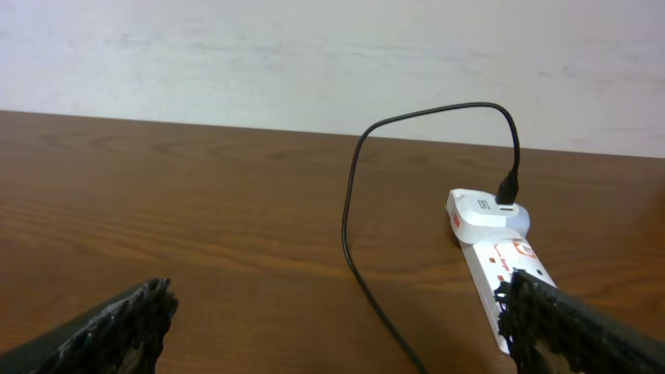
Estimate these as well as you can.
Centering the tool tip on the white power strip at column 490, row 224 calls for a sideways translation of 6.0 inches to the right.
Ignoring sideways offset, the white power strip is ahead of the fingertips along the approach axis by 8.1 inches.
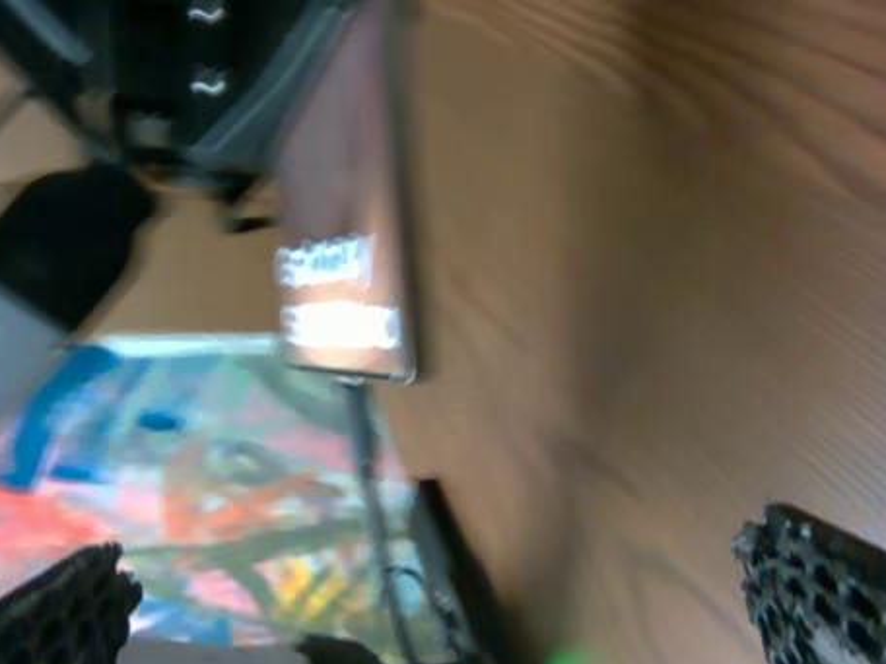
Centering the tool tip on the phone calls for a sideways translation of 0.7 inches to the left.
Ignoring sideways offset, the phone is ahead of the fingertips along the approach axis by 3.3 inches.
